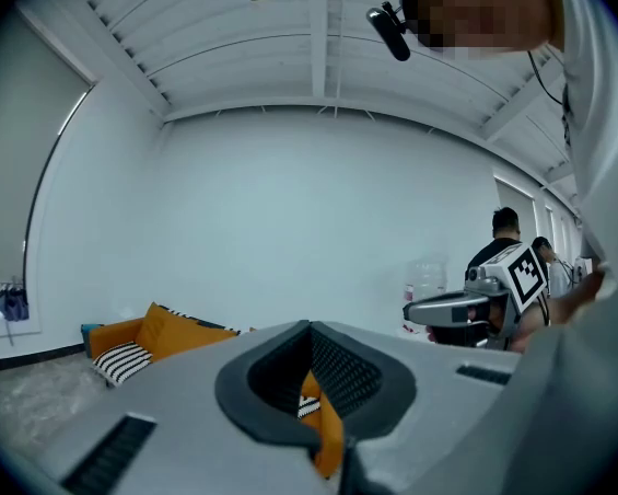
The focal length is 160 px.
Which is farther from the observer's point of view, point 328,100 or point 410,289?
point 328,100

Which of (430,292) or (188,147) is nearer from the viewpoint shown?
(430,292)

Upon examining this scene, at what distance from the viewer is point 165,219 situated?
1.340 meters

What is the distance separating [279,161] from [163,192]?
1312 millimetres

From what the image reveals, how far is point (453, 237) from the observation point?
1.243 meters

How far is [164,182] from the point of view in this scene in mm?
1417

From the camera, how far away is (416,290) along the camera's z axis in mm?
969

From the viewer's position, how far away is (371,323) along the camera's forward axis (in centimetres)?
113.2

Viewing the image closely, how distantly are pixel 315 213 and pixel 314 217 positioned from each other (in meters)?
0.039

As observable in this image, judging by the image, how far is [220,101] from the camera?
1410mm

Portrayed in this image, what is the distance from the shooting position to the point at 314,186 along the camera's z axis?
1358mm

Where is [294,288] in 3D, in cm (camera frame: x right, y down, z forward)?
(-10.6, 30.8, 121.4)

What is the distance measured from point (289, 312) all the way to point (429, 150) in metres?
2.110

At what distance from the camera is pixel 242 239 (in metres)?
1.297

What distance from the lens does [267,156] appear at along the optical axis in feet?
4.708

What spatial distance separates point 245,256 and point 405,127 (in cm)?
212.3

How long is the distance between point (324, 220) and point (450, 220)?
1207mm

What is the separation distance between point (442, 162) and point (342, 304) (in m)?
1.792

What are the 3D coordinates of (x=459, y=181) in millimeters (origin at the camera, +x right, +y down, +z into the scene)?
(1619, -704, 1332)

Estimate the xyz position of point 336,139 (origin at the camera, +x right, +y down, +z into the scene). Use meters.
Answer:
(0.268, -1.058, 1.437)
